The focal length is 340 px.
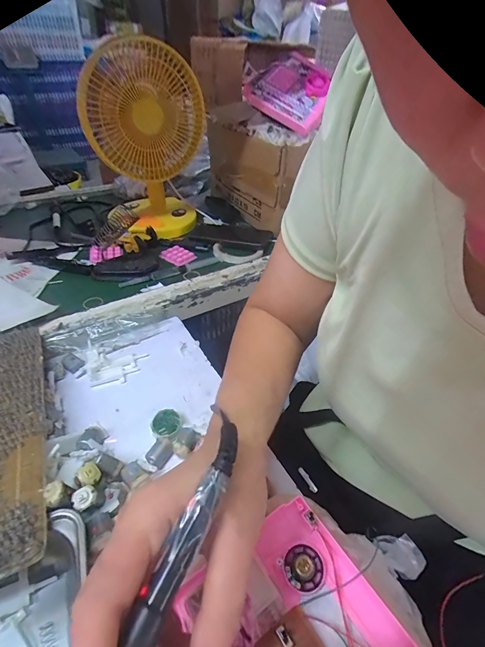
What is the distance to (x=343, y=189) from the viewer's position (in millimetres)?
254

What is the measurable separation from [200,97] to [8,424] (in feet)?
2.013

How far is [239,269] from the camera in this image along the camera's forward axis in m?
0.612

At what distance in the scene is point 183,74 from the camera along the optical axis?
22.97 inches

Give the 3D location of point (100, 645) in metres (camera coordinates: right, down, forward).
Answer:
(-0.053, 0.121, 0.127)

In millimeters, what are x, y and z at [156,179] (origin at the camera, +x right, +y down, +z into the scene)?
(-169, -284, 662)

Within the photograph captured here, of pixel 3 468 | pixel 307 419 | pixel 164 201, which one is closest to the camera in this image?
pixel 3 468

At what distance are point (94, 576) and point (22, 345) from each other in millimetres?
347

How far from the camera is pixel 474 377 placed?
0.674 feet

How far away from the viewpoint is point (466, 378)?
0.209 metres

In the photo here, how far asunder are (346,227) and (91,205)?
0.772m

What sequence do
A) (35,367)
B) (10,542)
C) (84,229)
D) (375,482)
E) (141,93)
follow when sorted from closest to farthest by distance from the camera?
(10,542) < (375,482) < (35,367) < (141,93) < (84,229)

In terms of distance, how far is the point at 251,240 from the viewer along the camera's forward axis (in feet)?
2.273

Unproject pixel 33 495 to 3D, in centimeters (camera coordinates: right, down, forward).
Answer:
(-16.8, 13.8, 27.0)

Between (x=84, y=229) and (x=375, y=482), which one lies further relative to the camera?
(x=84, y=229)

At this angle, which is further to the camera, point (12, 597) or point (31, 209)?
point (31, 209)

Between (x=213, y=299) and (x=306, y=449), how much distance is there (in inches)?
11.09

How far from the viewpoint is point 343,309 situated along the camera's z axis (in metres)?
0.282

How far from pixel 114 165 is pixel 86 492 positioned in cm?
53.7

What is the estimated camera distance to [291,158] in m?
0.628

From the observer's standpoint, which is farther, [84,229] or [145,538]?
[84,229]

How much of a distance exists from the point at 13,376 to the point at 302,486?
35.5 cm

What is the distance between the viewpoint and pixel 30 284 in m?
0.568
